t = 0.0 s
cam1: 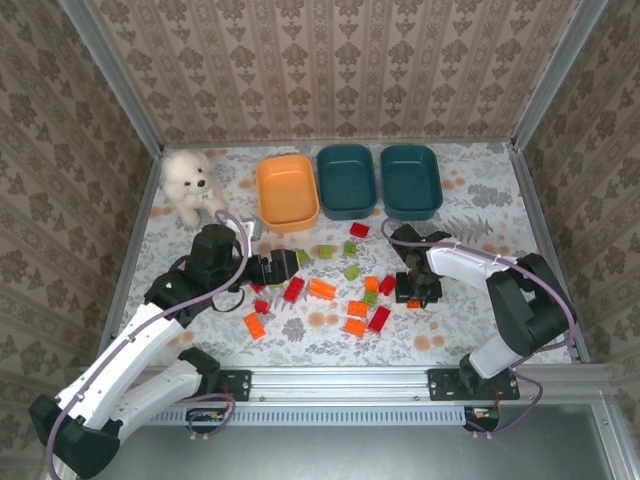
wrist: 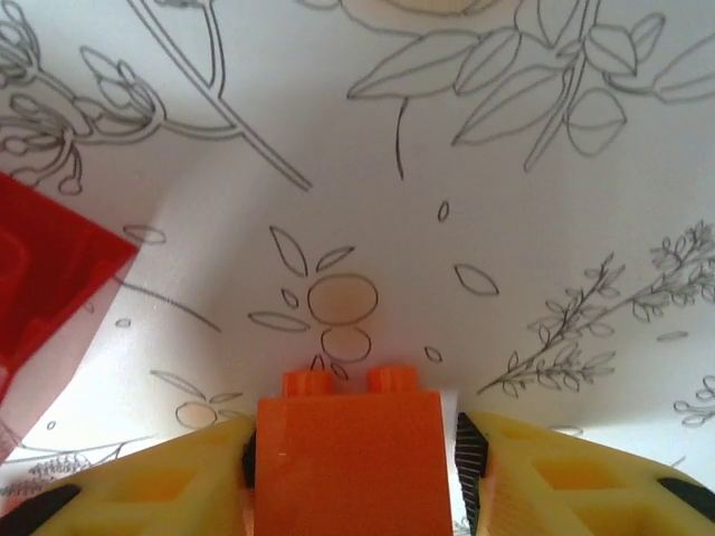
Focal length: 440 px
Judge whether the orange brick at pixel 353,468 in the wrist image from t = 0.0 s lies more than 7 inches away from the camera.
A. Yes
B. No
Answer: B. No
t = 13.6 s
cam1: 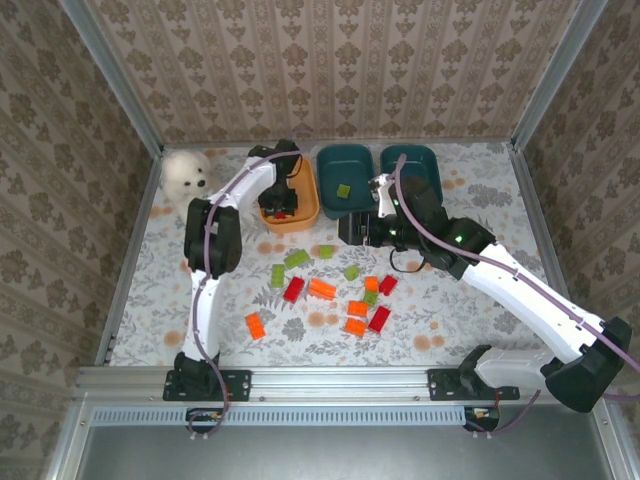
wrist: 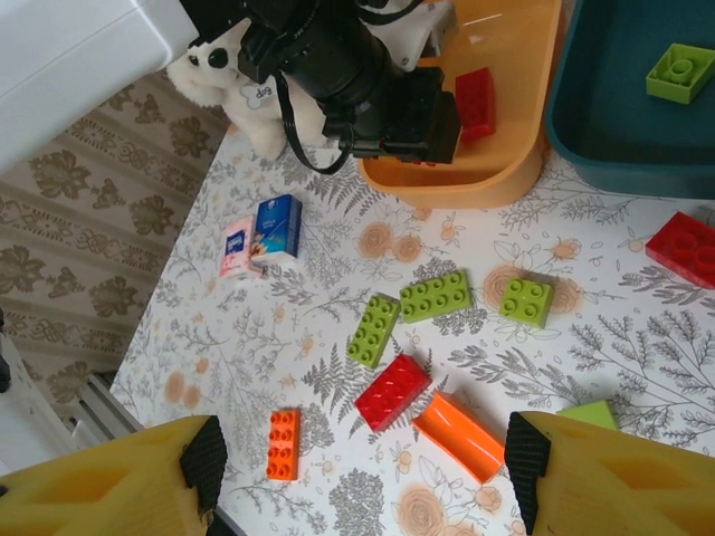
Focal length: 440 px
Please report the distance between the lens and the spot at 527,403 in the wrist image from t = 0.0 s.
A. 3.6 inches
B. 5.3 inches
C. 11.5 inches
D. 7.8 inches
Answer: A. 3.6 inches
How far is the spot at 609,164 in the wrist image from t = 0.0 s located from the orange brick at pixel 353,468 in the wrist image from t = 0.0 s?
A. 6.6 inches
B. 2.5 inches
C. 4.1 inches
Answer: B. 2.5 inches
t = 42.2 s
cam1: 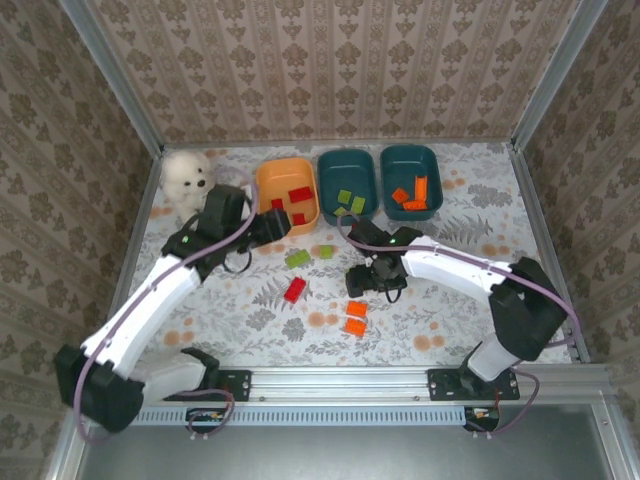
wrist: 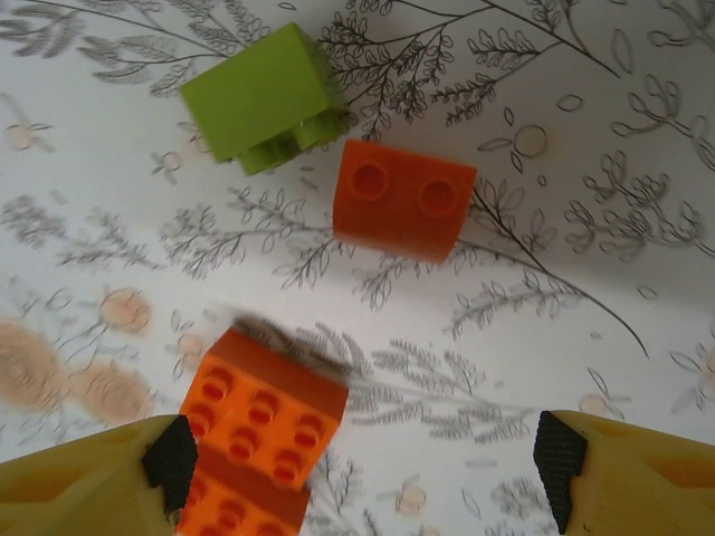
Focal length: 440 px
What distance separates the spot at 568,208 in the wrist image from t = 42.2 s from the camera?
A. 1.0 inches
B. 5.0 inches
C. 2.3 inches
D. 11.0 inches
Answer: B. 5.0 inches
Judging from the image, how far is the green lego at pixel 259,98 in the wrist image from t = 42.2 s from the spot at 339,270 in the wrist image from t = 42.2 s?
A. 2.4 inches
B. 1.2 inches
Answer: A. 2.4 inches
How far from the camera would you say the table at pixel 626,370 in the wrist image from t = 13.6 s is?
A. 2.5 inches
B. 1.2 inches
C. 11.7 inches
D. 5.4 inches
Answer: C. 11.7 inches
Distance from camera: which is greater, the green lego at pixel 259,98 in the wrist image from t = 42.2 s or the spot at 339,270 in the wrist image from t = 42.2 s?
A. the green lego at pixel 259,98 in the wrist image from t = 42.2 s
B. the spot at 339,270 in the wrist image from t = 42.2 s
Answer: B. the spot at 339,270 in the wrist image from t = 42.2 s
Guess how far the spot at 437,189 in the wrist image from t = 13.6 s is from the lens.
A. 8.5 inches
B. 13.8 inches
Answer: B. 13.8 inches
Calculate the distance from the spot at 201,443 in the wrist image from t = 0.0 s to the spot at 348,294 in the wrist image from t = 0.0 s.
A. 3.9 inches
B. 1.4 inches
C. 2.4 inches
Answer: B. 1.4 inches
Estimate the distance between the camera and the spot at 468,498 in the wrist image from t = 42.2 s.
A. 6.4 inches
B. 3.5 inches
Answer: A. 6.4 inches
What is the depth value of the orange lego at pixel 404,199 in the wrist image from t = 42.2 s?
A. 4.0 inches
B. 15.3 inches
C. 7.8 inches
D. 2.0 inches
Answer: A. 4.0 inches
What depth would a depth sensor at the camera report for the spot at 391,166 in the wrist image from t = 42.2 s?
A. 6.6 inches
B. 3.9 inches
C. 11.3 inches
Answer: B. 3.9 inches
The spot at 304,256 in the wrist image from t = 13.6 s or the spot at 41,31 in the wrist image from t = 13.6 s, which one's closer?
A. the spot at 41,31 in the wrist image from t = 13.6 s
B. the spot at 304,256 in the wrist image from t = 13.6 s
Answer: A. the spot at 41,31 in the wrist image from t = 13.6 s
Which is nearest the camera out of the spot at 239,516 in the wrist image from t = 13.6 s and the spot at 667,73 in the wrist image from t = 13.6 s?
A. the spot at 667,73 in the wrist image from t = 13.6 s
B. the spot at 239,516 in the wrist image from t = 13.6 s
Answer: A. the spot at 667,73 in the wrist image from t = 13.6 s
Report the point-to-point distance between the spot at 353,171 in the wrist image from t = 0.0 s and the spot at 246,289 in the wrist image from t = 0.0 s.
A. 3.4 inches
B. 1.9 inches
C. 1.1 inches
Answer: C. 1.1 inches
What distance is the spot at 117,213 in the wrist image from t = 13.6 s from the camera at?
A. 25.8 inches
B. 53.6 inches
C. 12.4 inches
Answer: A. 25.8 inches
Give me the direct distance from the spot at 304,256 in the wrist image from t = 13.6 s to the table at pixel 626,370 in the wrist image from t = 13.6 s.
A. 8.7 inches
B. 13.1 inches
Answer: B. 13.1 inches
